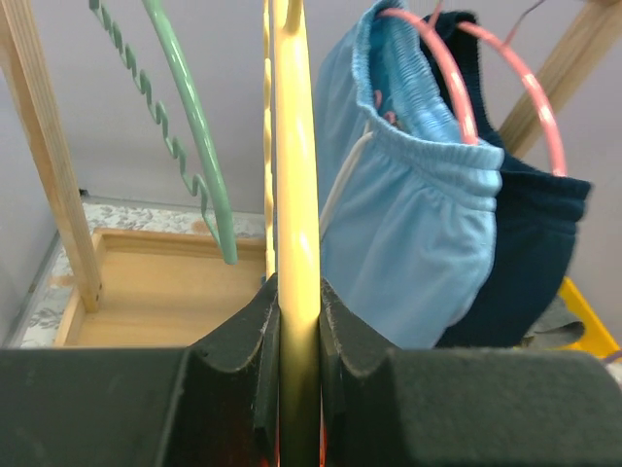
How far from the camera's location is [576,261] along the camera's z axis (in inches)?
37.38

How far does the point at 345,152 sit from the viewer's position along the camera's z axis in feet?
1.606

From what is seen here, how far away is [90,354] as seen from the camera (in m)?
0.034

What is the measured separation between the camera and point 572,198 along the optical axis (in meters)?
0.298

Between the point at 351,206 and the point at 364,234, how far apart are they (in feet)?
0.127

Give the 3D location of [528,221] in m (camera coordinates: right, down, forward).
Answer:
(0.187, -0.013, 0.315)

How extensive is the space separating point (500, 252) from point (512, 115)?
204 millimetres

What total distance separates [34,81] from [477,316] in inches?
18.38

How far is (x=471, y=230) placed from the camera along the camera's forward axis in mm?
272

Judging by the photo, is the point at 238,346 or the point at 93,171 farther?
the point at 93,171

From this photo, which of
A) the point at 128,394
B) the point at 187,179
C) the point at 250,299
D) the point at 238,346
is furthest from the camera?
the point at 187,179

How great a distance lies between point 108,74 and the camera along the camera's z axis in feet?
2.025

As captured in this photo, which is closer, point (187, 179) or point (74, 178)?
point (74, 178)

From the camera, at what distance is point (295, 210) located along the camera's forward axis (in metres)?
0.108

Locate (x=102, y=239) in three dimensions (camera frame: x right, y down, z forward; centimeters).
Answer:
(-35.3, 0.5, 66.6)

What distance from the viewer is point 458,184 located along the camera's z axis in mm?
277

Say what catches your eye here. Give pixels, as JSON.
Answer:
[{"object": "hanger", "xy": [296, 175]}]

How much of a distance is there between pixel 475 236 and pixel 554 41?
0.578 m
